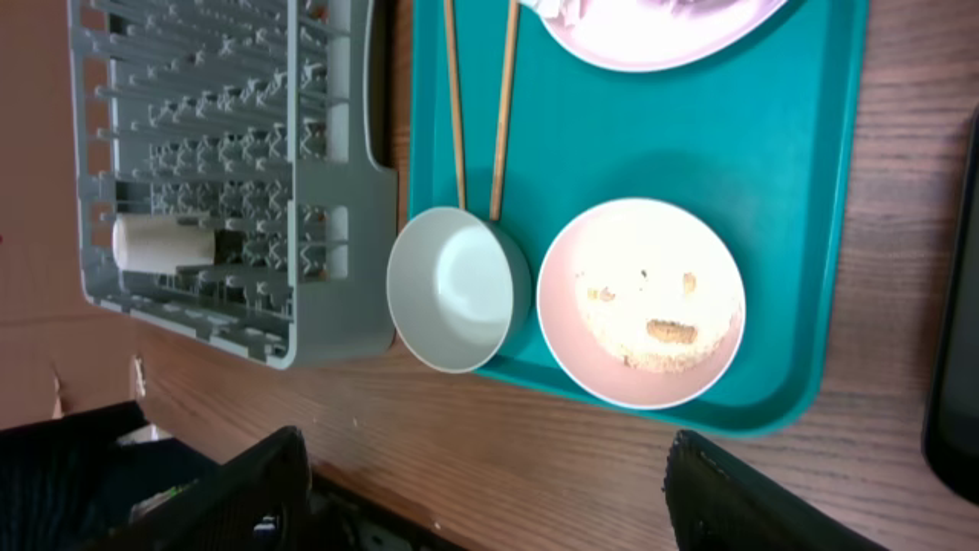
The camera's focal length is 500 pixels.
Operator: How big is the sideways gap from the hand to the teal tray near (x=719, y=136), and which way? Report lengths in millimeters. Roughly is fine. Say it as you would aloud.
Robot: Right one hundred thirty-nine millimetres.
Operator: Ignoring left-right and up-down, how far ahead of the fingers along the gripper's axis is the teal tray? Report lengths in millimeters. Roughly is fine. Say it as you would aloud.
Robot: Two hundred thirty-one millimetres.
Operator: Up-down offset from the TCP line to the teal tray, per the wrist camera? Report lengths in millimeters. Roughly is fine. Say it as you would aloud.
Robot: Up twenty-three millimetres.
